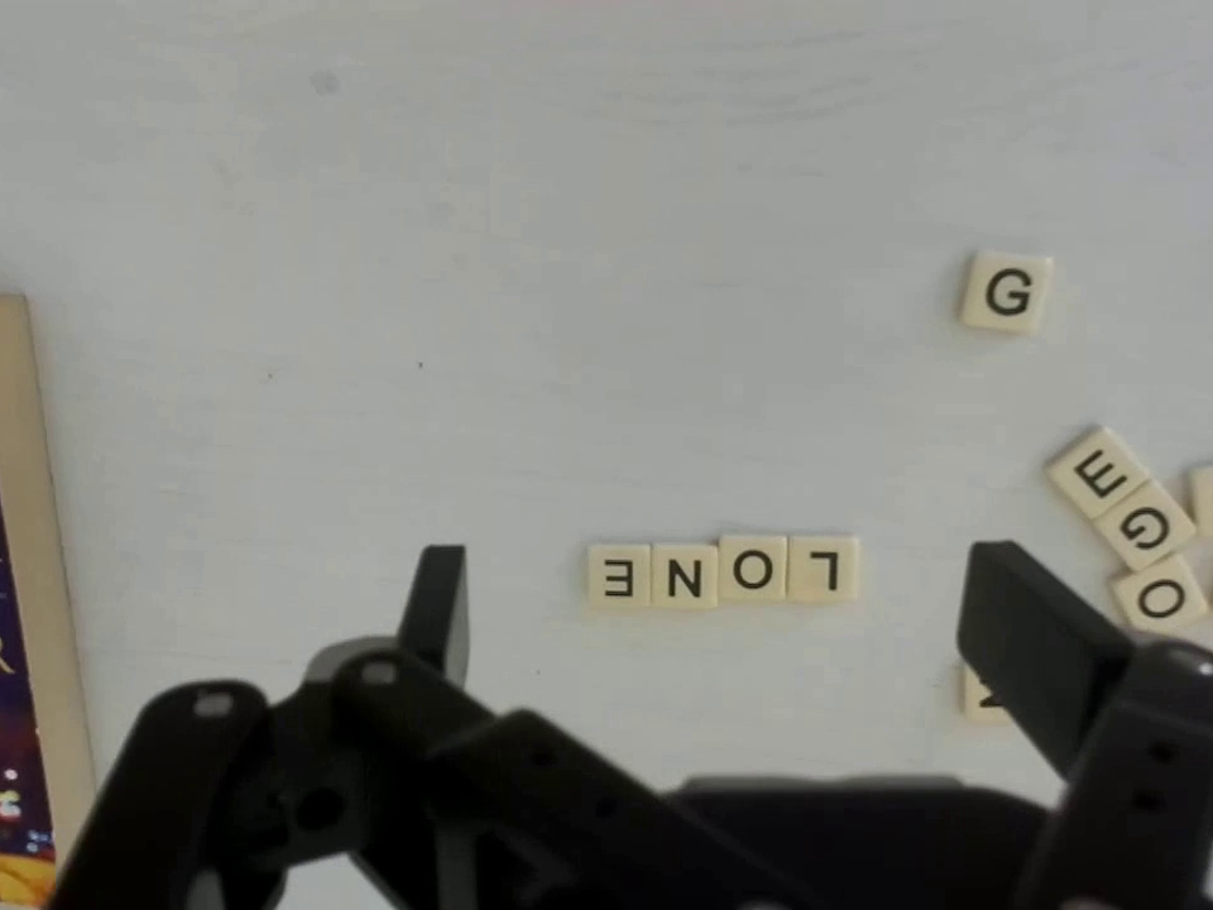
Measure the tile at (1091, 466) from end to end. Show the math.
True size ≈ 2.0 cm
Opposite edges: (1073, 444), (1119, 501)
Size in the image = √((1119 − 1073)² + (501 − 444)²) = 73 px
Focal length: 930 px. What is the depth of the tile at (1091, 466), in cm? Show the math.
Depth = focal length × true size / size in the image = 930 × 2.0 / 73 = 25.5 cm
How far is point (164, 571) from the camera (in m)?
0.295
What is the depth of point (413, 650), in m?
0.124
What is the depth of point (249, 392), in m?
0.275
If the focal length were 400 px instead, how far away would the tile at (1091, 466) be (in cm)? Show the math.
Depth = focal length × true size / size in the image = 400 × 2.0 / 73 = 11.0 cm
